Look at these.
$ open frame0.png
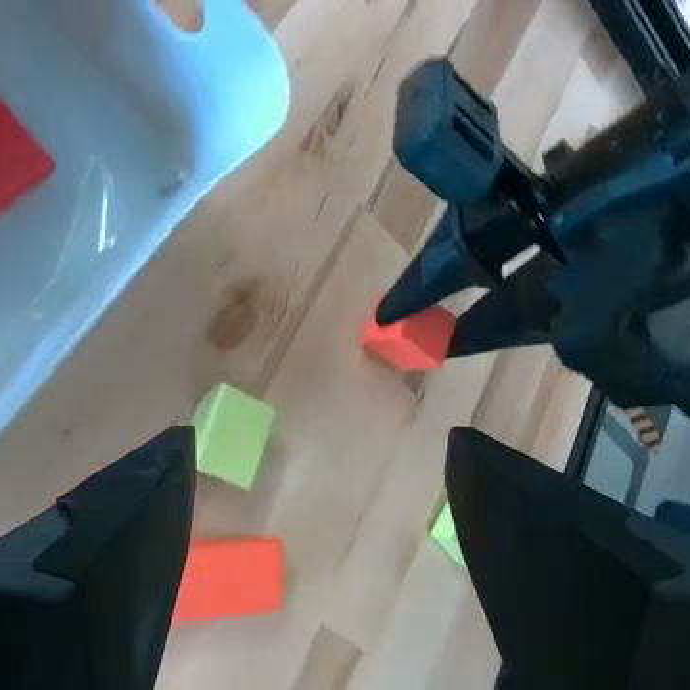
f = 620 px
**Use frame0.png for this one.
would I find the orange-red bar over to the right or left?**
left

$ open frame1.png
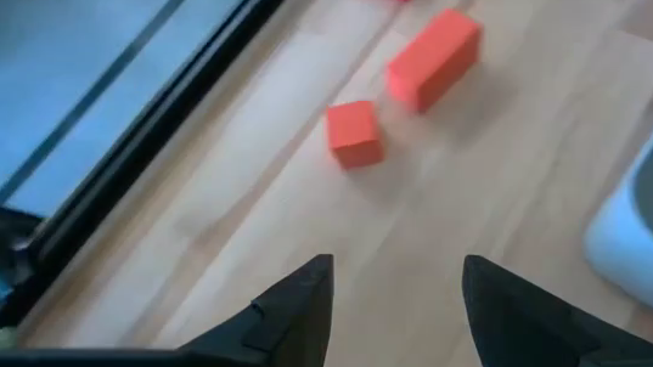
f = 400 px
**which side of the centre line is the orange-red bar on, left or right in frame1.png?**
right

